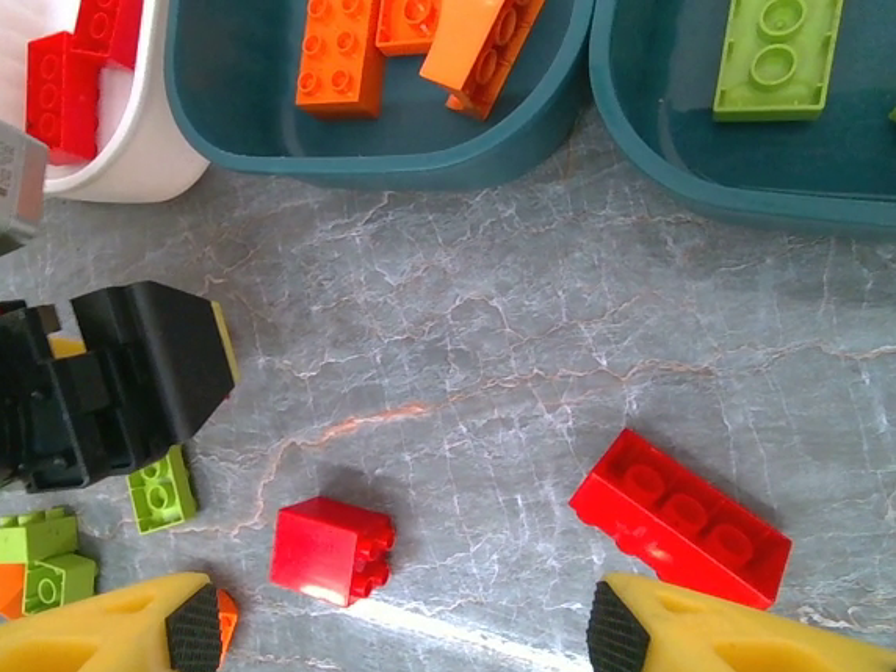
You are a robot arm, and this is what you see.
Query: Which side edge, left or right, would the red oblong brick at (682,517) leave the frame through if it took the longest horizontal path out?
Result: left
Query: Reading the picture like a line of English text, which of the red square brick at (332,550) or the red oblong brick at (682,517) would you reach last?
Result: the red oblong brick
